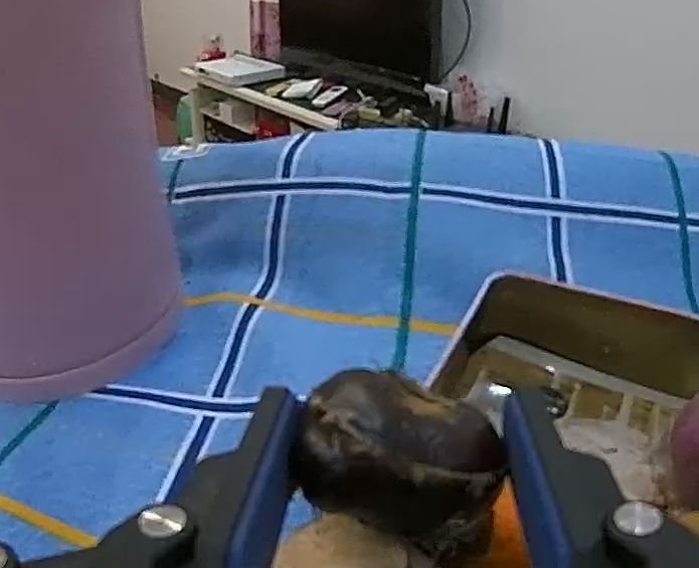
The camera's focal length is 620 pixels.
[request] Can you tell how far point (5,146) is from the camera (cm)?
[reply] approximately 20.6 cm
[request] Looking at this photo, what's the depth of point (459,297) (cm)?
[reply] approximately 30.9 cm
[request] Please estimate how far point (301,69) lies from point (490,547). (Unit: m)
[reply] approximately 2.127 m
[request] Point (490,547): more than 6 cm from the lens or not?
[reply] yes
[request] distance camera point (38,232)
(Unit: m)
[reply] approximately 0.228 m
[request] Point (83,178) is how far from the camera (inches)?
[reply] approximately 9.2 in
